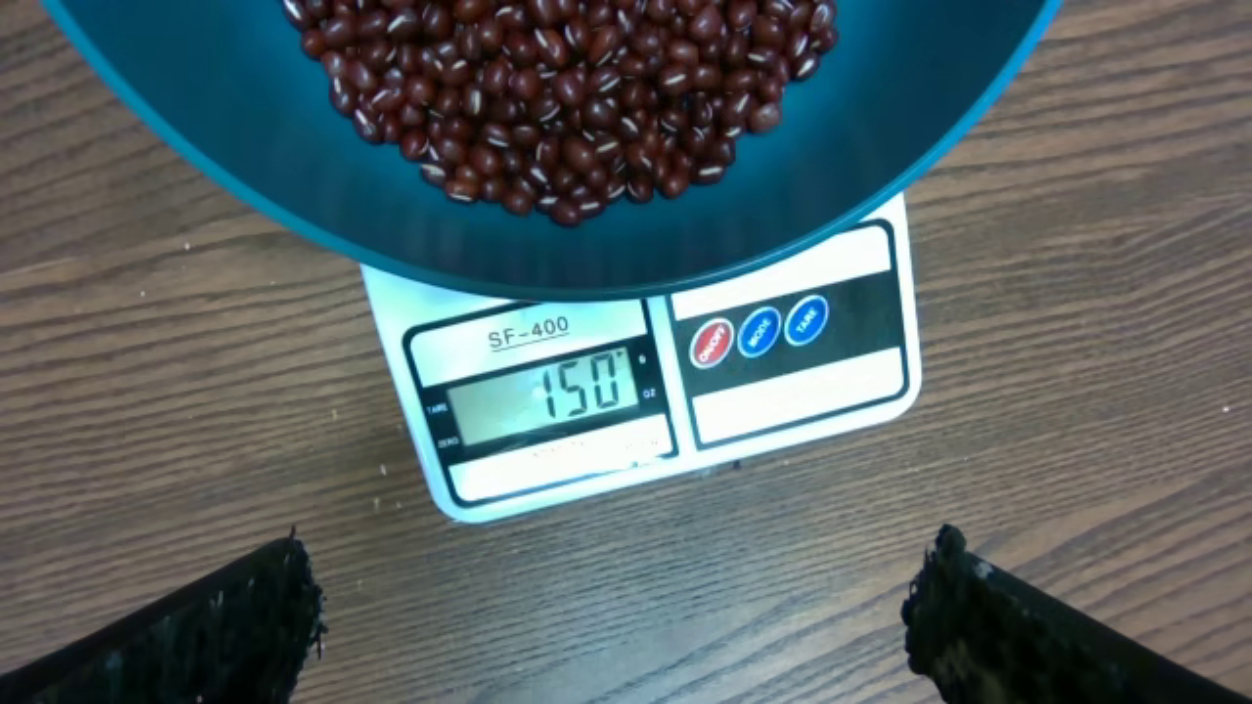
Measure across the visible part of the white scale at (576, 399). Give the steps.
Actual size ≈ 15.2 cm
Edges: (399, 398), (915, 328)
Apparent size = √((915 - 399)² + (398 - 328)²) = 521 px
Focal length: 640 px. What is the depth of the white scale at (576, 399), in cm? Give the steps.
Distance = focal length × actual size / apparent size = 640 × 15.2 / 521 = 18.7 cm
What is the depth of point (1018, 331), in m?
0.211
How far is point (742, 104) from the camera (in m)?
0.149
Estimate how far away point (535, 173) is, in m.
0.145
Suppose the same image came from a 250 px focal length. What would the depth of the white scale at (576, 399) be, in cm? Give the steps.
Distance = focal length × actual size / apparent size = 250 × 15.2 / 521 = 7.3 cm
